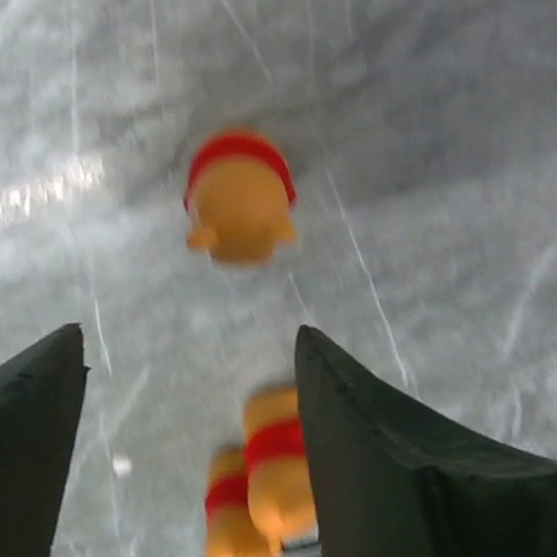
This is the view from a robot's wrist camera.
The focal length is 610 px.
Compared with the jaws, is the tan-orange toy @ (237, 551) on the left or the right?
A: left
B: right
B

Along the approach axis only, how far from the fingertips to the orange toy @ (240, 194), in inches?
0.7 in.

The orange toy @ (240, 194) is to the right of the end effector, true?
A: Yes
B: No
A

